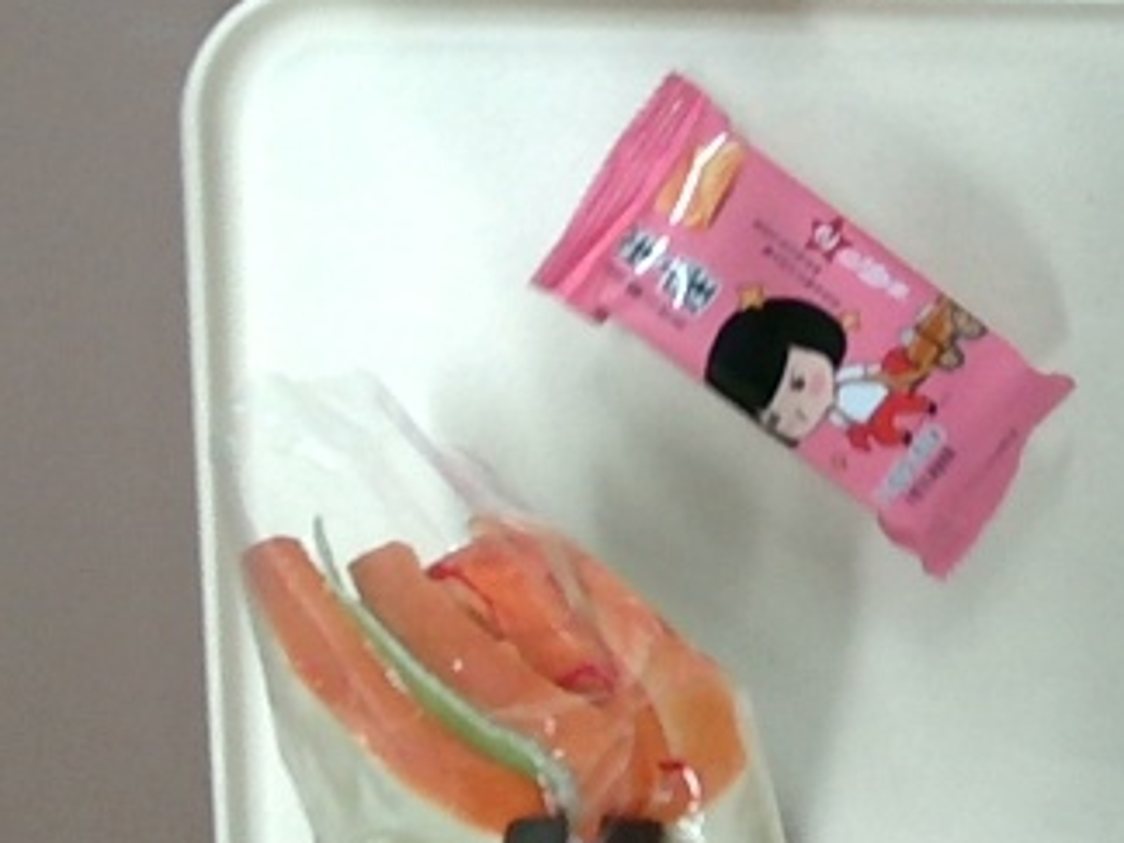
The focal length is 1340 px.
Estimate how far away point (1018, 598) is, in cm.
34.4
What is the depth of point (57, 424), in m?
0.350
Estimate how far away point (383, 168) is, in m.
0.332
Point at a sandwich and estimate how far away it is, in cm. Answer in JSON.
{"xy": [494, 716], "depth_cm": 16.4}
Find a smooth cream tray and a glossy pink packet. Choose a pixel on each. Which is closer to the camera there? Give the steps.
Smooth cream tray: pixel (1080, 740), depth ~ 35.1 cm
Glossy pink packet: pixel (803, 327), depth ~ 30.3 cm
Depths: 30.3 < 35.1
Closer: glossy pink packet
